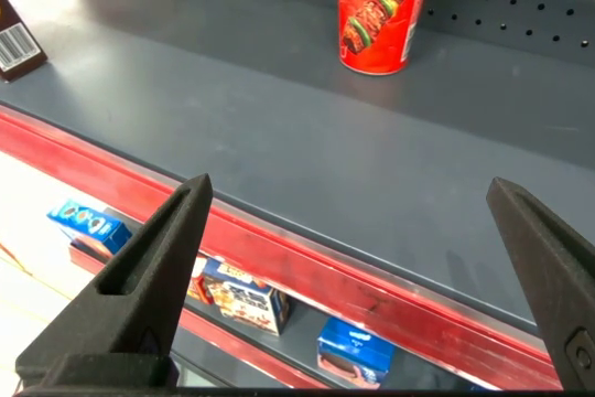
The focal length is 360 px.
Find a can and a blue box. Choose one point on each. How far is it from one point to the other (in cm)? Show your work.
Can: pixel (376, 21), depth ≈ 29.4 cm
Blue box: pixel (356, 353), depth ≈ 43.6 cm
Difference in the image plane ≈ 33.6 cm
Depth difference = 43.6 - 29.4 = 14.2 cm
Distance = √(difference in the image plane² + depth difference²) = √(33.6² + 14.2²) = 36.5 cm
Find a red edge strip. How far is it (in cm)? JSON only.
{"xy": [464, 346], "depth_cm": 20.0}
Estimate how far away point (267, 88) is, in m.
0.306
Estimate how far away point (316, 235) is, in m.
0.219
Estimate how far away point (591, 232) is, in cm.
22.4
